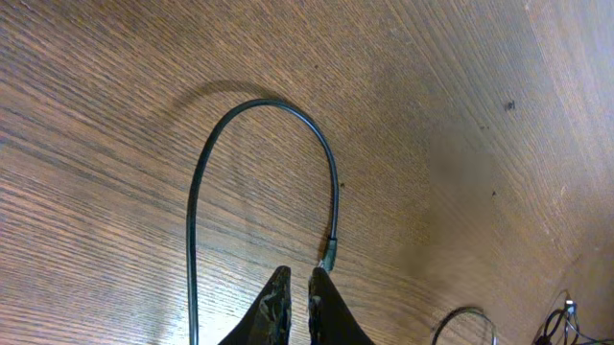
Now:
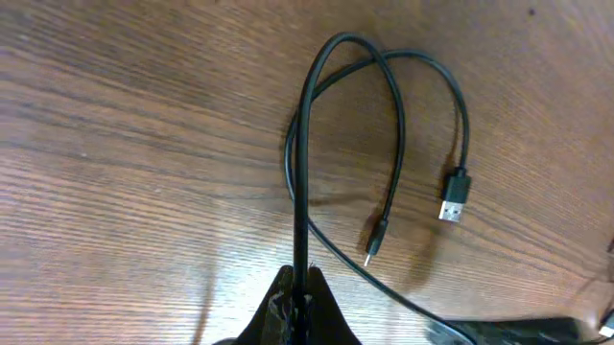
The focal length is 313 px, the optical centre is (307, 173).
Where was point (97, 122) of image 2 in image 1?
[268, 240]
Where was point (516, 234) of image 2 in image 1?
[474, 330]
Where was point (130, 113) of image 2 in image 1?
[286, 236]
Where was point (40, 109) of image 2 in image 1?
[244, 231]
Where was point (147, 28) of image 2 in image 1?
[309, 189]
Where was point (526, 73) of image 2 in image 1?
[491, 221]
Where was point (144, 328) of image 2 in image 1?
out of view
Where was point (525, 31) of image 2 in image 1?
[494, 196]
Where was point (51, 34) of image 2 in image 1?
[265, 191]
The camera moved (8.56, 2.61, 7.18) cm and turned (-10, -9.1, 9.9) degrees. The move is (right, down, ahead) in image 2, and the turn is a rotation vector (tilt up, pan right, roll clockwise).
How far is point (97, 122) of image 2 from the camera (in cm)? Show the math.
Match in image 1: (268, 240)
Lens distortion: small
Without the rotation = (268, 240) rotated by (10, 9.1, -9.9) degrees = (325, 186)
Parallax in x = 325 − 97 = 228 px
Pixels from centre = 325 − 307 = 18 px
Depth = (focal length × move right − pixels from centre × move ahead) / parallax = (313 × 8.56 − 18 × 7.18) / 228 = (2679.28 − 129.24) / 228 = 2550.04 / 228 = 11.2 cm
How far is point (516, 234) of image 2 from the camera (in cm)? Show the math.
Match in image 1: (474, 330)
Lens distortion: small
Without the rotation = (474, 330) rotated by (10, 9.1, -9.9) degrees = (552, 244)
Parallax in x = 552 − 516 = 36 px
Pixels from centre = 552 − 307 = 245 px
Depth = (focal length × move right − pixels from centre × move ahead) / parallax = (313 × 8.56 − 245 × 7.18) / 36 = (2679.28 − 1759.1) / 36 = 920.18 / 36 = 25.6 cm
